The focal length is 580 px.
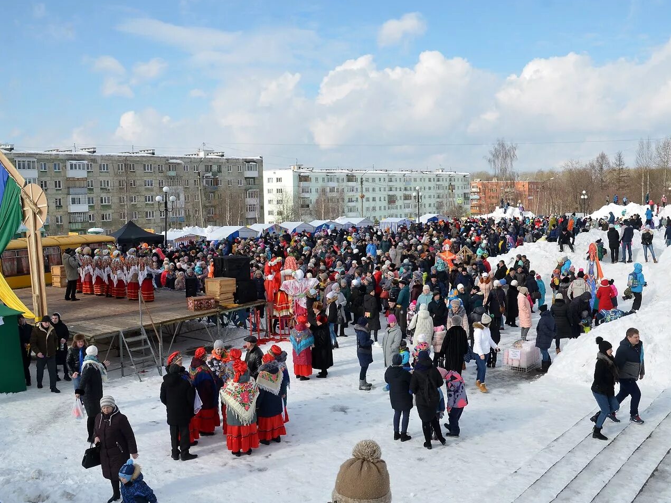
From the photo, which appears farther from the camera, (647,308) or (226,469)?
(647,308)

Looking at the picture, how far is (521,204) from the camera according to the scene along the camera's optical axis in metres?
77.1

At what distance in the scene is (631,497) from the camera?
20.1 feet

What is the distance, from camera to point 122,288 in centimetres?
1620

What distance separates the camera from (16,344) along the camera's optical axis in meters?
11.1

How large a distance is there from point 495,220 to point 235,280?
111 feet

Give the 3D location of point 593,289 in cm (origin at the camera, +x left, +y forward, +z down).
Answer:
(-691, 1523, 102)

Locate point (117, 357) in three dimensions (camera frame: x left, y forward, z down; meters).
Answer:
(5.16, 14.06, 2.51)

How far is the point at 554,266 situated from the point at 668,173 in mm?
56834

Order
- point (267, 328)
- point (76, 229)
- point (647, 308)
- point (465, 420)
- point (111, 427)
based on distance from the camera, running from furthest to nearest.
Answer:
point (76, 229) > point (267, 328) > point (647, 308) > point (465, 420) > point (111, 427)

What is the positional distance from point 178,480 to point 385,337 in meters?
4.22

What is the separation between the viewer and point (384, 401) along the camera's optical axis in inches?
386

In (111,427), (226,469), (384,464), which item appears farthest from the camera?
(226,469)

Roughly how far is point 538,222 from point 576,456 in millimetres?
28995

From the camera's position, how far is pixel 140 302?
1226 cm

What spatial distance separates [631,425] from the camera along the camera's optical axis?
813 cm

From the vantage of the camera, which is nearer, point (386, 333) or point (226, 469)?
point (226, 469)

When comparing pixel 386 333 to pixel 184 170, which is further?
pixel 184 170

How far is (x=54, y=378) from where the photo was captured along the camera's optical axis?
11.0 meters

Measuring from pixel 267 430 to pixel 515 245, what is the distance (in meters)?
22.7

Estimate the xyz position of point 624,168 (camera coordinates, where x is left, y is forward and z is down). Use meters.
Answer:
(-38.72, 75.96, -11.11)

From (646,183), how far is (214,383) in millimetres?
76900

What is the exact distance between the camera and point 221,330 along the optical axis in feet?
52.4
